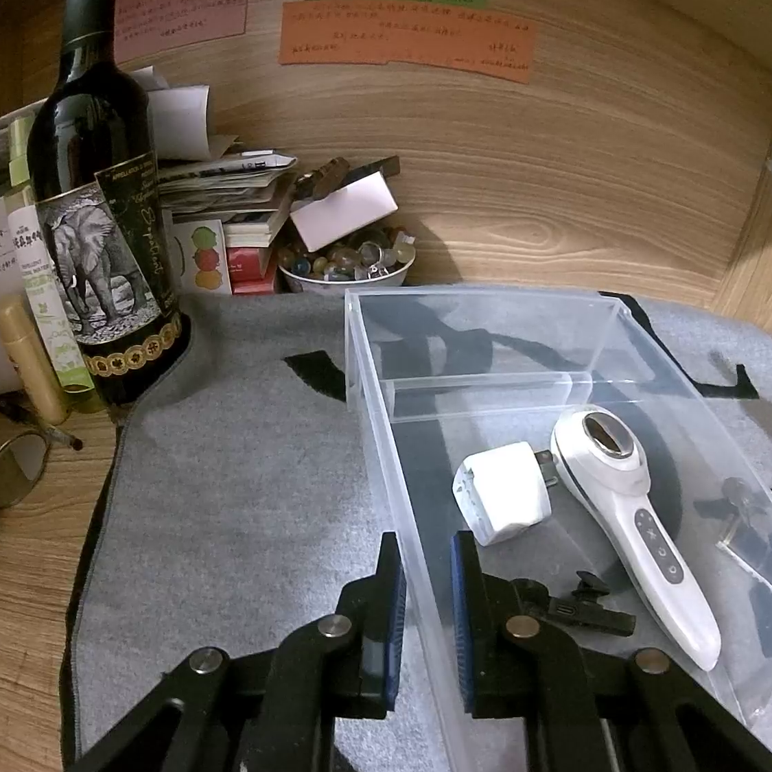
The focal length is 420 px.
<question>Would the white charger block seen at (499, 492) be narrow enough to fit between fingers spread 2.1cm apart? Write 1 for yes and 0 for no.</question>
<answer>0</answer>
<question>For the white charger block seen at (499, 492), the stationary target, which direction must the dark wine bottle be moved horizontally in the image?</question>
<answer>right</answer>
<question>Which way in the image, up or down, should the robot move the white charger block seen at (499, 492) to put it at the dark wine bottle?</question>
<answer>up</answer>
